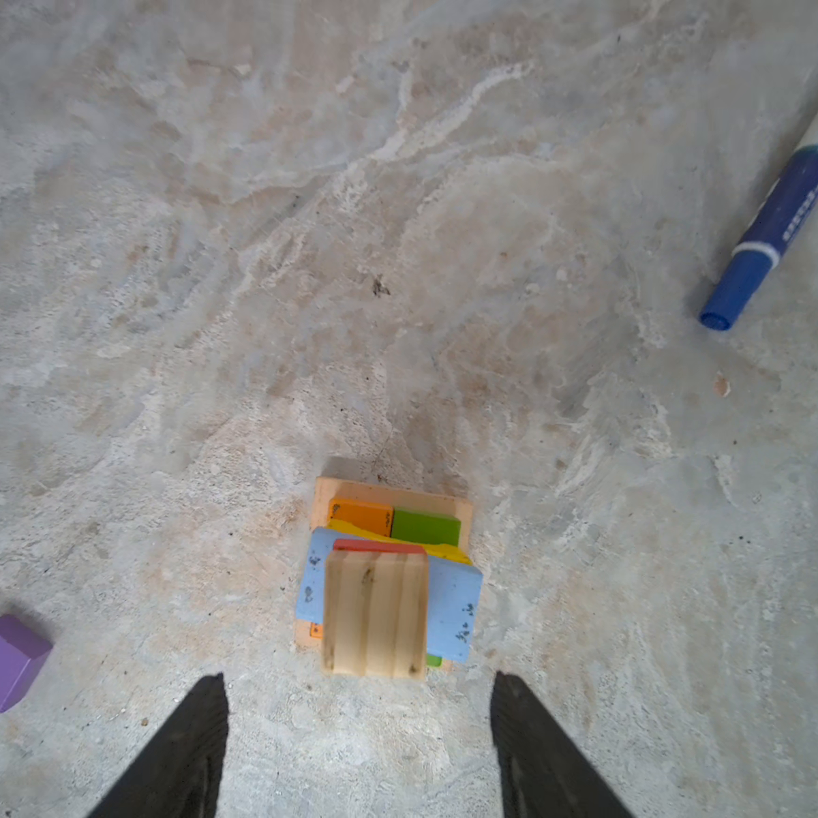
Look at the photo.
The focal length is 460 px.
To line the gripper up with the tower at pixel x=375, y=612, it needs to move 7 mm right.
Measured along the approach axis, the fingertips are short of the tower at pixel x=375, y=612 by 32 mm.
